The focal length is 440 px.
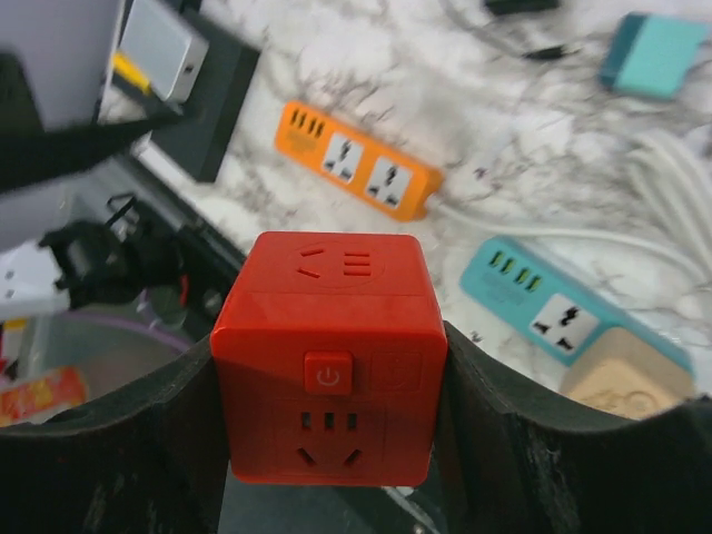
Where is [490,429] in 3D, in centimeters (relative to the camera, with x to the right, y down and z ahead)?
(2.1, 2.6, 7.0)

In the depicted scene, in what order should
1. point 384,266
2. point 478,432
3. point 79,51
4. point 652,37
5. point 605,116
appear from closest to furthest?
point 478,432, point 384,266, point 652,37, point 605,116, point 79,51

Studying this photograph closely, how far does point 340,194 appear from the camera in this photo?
0.420m

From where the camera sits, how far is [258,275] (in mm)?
124

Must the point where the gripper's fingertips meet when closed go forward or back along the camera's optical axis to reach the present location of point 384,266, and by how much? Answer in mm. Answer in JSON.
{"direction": "back", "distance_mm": 19}

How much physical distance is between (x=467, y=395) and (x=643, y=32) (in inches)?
11.02

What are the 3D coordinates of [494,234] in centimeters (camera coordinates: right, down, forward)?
(10.8, -2.9, 34.9)

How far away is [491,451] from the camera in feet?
0.229

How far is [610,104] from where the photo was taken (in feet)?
0.962

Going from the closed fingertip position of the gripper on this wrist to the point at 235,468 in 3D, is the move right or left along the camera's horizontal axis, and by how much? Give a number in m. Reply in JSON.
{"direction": "left", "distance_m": 0.028}

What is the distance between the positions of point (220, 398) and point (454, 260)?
0.289m

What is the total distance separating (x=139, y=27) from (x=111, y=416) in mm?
526

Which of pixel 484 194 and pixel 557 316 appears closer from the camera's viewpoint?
pixel 557 316

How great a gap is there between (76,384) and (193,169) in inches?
18.91

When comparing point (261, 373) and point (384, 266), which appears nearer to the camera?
point (261, 373)

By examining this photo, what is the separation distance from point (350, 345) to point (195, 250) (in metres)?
0.481

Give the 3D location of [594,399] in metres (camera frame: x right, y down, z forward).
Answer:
(0.132, 0.073, 0.243)

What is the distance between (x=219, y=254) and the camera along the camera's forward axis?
0.524m

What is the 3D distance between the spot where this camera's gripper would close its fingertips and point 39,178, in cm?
13.3

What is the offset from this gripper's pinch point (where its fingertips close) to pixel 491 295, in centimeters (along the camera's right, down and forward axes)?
(10.5, -0.1, 17.8)

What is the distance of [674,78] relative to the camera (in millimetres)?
254

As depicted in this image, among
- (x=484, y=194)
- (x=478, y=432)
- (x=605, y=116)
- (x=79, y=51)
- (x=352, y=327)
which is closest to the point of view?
(x=478, y=432)

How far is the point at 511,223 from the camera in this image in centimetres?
34.1

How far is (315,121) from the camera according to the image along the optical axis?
1.274 ft

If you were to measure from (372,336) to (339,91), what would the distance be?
0.350 m

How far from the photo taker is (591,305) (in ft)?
0.959

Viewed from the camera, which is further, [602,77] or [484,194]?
[484,194]
